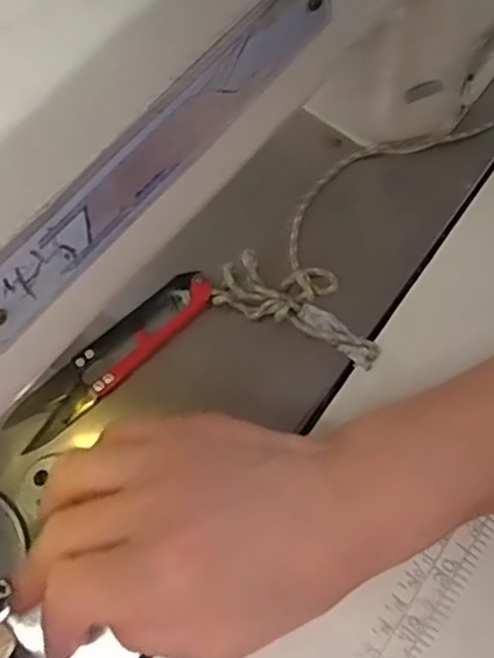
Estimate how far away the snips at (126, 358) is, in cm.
31.2
